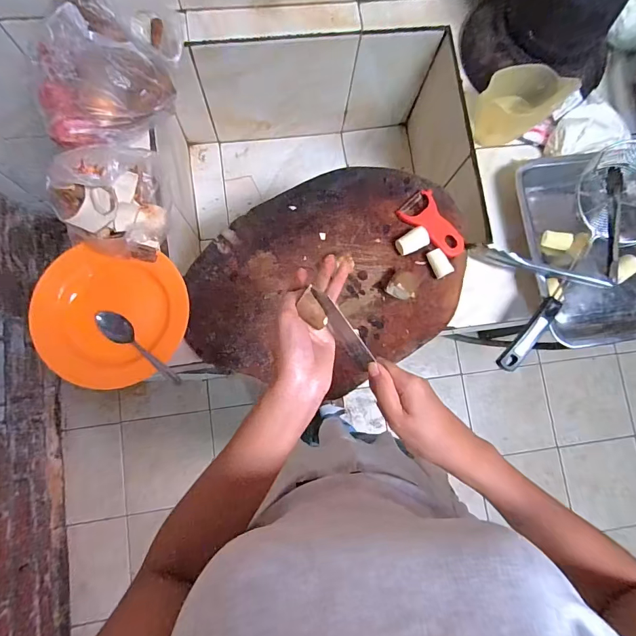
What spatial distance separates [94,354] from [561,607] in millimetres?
572

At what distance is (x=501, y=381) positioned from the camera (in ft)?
4.493

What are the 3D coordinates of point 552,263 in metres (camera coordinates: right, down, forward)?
(0.379, -0.088, 0.627)

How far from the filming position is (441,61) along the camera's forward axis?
727 millimetres

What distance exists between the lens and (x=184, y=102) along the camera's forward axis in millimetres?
780

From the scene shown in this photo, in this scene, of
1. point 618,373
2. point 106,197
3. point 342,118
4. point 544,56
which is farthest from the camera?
point 618,373

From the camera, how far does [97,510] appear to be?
1211 millimetres

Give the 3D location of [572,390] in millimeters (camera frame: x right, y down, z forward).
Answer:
(903, 256, 1377)

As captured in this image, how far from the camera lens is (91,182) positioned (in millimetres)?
492

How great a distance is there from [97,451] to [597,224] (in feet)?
4.724

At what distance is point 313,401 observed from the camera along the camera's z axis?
342 mm

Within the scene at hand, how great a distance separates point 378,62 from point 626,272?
58.2cm

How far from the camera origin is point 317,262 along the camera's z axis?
592 millimetres

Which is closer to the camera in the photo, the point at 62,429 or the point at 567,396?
the point at 62,429

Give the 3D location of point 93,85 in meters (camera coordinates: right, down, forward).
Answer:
(-0.315, -0.326, 0.545)

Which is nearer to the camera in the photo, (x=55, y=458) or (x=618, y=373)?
(x=55, y=458)

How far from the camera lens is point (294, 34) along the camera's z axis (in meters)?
0.674

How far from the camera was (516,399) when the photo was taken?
136.5cm

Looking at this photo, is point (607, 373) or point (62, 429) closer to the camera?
point (62, 429)

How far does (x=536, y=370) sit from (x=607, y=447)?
0.354 metres

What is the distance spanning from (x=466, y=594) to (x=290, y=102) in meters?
0.902

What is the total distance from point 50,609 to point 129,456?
0.421 meters

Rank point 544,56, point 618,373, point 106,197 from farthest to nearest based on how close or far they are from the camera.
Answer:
point 618,373, point 544,56, point 106,197
